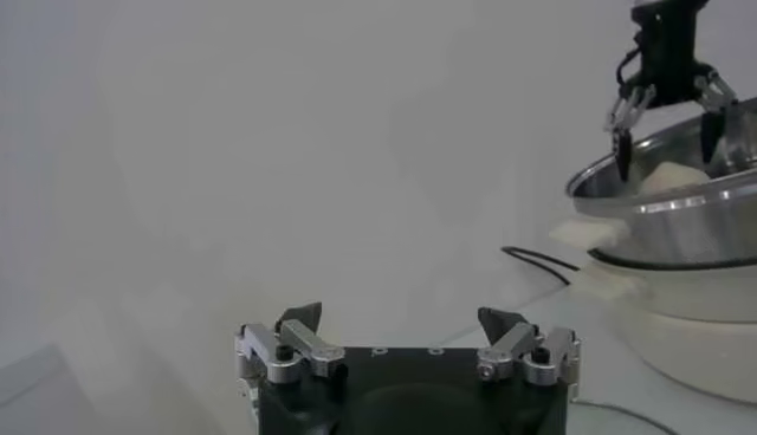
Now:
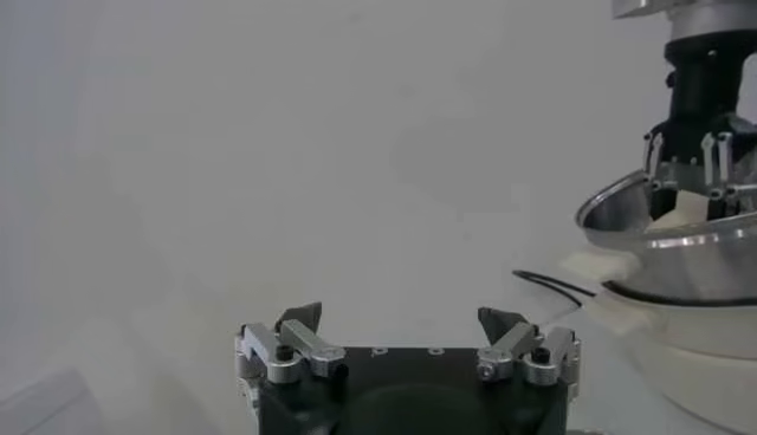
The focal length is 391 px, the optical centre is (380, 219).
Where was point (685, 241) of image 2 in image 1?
[672, 205]
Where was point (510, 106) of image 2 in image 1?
[499, 82]
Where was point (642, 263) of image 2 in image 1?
[631, 228]
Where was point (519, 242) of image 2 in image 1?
[508, 220]
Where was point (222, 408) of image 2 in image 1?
[209, 388]
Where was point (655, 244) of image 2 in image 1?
[644, 209]
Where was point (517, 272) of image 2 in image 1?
[505, 248]
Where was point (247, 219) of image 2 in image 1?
[232, 196]
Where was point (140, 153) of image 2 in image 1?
[119, 127]
